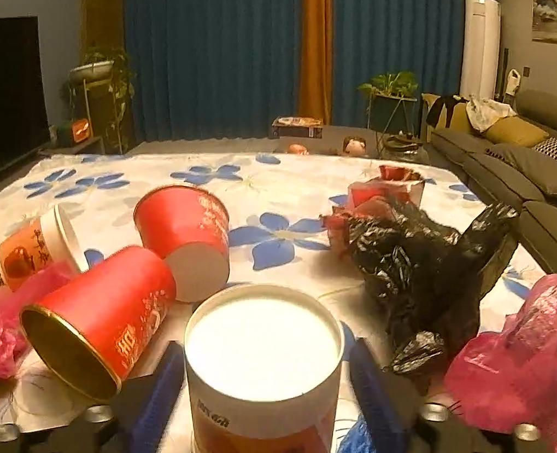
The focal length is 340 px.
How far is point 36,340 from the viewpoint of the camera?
5.76 inches

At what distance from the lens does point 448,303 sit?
0.517ft

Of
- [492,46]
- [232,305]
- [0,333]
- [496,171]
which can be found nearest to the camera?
[232,305]

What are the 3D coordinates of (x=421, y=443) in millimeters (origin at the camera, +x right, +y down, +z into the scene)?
(34, 49, 61)

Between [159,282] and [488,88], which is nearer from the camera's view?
[159,282]

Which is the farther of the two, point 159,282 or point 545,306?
point 159,282

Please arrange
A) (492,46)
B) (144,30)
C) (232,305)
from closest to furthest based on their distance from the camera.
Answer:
(232,305) → (492,46) → (144,30)

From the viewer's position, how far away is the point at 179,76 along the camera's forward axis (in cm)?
288.9

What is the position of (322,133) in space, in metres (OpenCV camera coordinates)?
(0.225, -0.482, 1.688)

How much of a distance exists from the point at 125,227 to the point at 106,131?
6.932 feet

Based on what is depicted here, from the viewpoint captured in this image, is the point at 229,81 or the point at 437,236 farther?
the point at 229,81

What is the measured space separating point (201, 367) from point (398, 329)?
126mm

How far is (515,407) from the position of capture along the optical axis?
0.11m

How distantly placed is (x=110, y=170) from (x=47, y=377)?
1.285 feet

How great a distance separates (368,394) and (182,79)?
130.01 inches

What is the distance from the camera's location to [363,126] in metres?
3.08

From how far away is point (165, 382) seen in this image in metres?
0.09

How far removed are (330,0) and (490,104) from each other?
5.346 ft

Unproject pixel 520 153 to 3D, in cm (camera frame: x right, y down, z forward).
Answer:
(134.9, -45.0, 151.1)

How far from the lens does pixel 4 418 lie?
12.2 centimetres

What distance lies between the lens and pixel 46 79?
1.62 m

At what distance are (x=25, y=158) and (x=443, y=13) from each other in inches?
139.67

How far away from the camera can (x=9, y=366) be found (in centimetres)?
14.5
